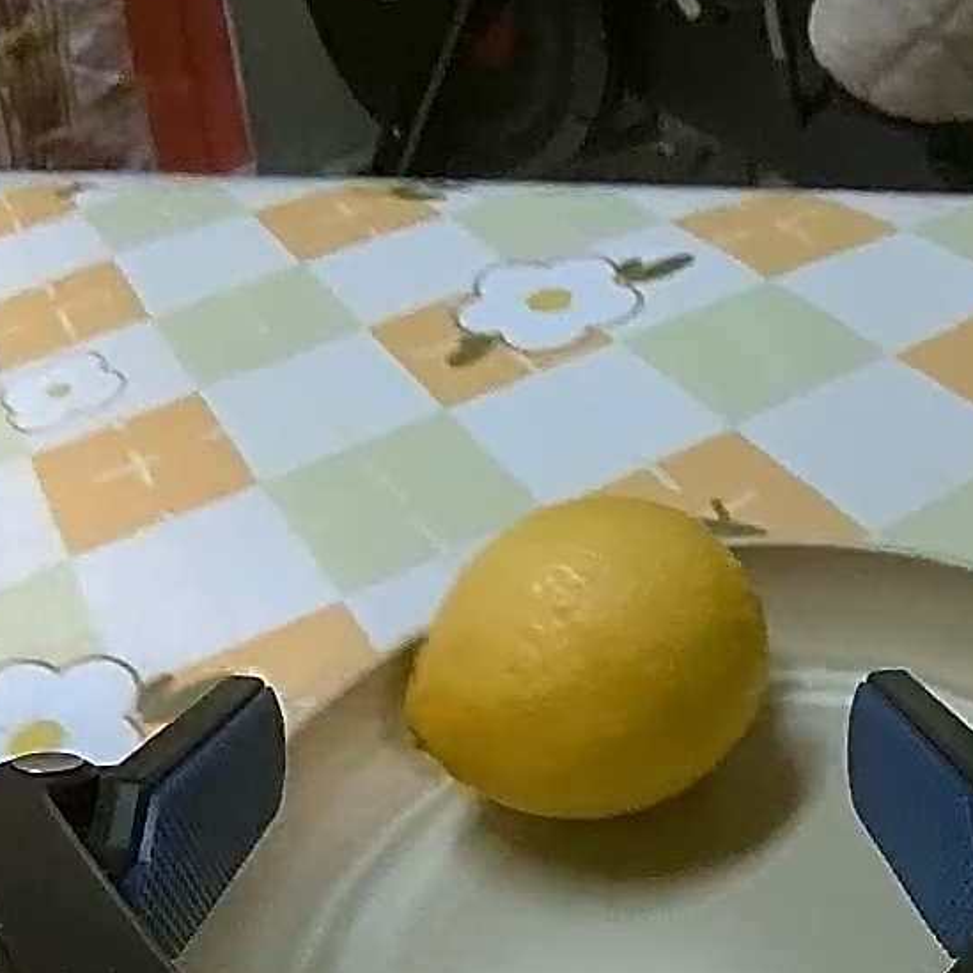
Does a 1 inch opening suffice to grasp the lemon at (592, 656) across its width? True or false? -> false
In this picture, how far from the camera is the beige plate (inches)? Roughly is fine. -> around 9 inches
